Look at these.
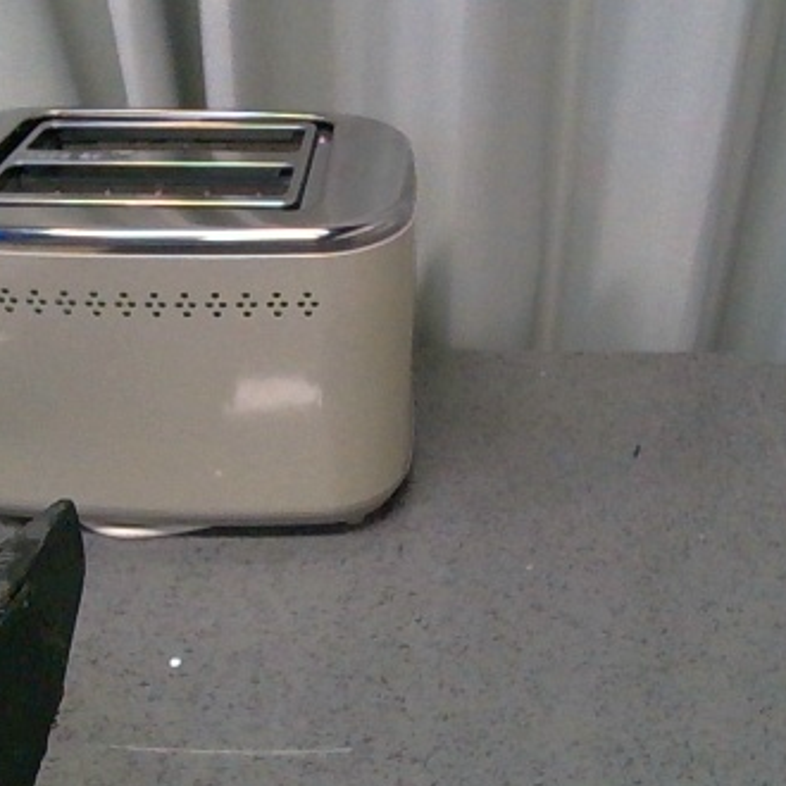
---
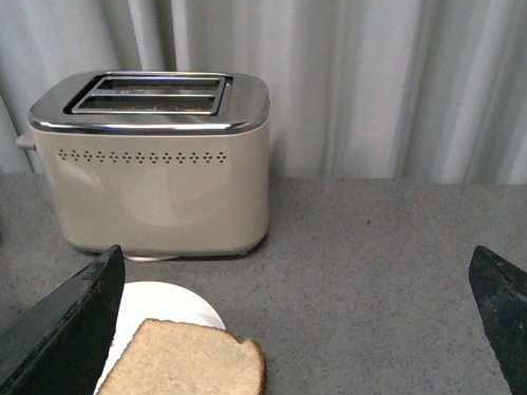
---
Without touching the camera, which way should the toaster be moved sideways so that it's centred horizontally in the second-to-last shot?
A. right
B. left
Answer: A
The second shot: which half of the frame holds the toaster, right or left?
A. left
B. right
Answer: A
